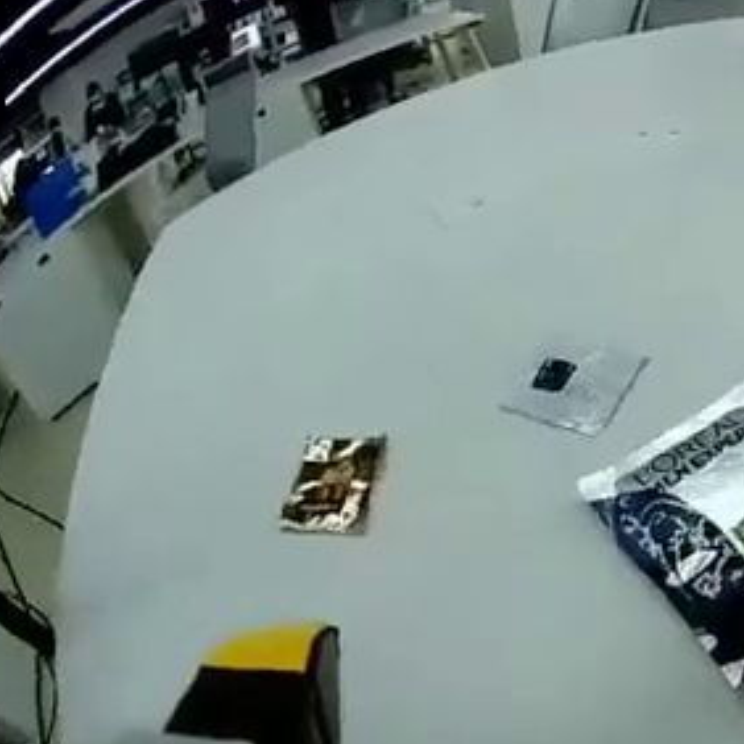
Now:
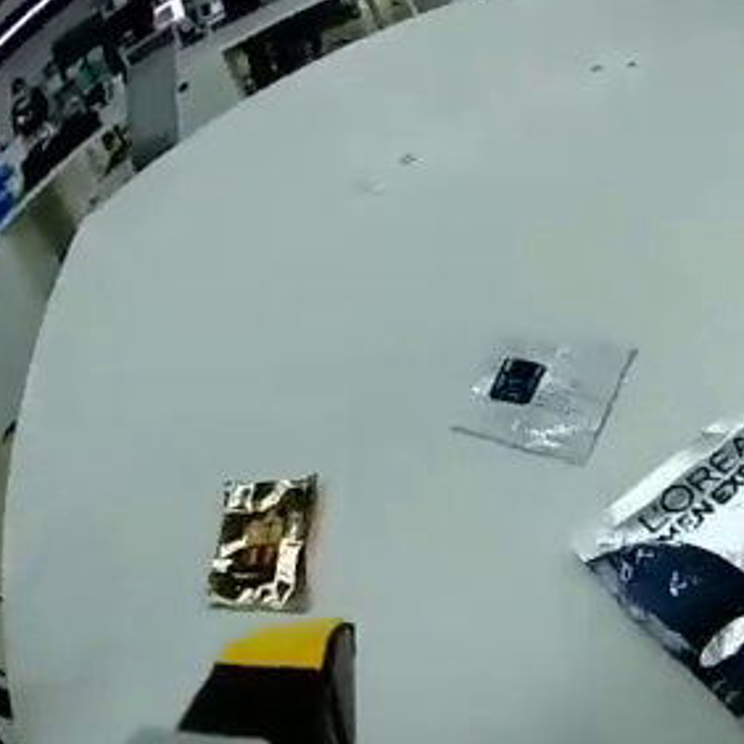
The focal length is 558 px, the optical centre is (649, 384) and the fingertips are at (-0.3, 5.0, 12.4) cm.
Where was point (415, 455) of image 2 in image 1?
[464, 426]
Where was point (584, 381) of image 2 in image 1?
[605, 377]
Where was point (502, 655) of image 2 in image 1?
[516, 571]
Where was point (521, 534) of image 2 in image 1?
[542, 488]
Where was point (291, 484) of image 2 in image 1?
[364, 441]
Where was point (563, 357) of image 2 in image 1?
[594, 360]
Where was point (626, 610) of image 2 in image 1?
[616, 540]
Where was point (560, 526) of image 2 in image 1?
[572, 480]
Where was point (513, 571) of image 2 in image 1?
[532, 515]
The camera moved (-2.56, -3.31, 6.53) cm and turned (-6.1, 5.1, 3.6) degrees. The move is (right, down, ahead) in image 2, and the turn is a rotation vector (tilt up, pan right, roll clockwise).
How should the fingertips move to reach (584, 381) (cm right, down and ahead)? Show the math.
Match in image 1: (605, 377)
Lens distortion: small
With the camera's turn undone = (605, 377) rotated by (6.1, -5.1, -3.6) degrees = (552, 321)
Shift in y = 321 - 381 = -60 px
Pixels from centre = 321 - 384 = -63 px
Depth = (focal length * move down - pixels from centre * move ahead) / shift = (558 * (-3.31) - (-63) * 6.53) / (-60) = (-1846.98 - (-411.39)) / (-60) = -1435.59 / (-60) = 23.9 cm
Right of the camera = (x - centre x) * depth / focal length = (584 - 649) * 23.9 / 558 = -2.8 cm
Down from the camera = (y - centre y) * depth / focal length = (381 - 384) * 23.9 / 558 = -0.1 cm
From the fingertips = (right, down, depth) - fingertips = (-2.8, -0.1, 23.9) - (-0.3, 5.0, 12.4) = (-2.5, -5.1, 11.5) cm
Would the fingertips close on that exact spot? no
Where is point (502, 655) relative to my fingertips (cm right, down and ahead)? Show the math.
Match in image 1: (516, 571)
Lens distortion: too large to triangulate
Depth ≈ 17.6 cm
Right of the camera ≈ -5.2 cm
Down from the camera ≈ 9.6 cm
From the fingertips = (right, down, depth) - fingertips = (-5.2, 9.6, 17.6) - (-0.3, 5.0, 12.4) = (-4.9, 4.6, 5.2) cm
Would the fingertips close on that exact spot? no
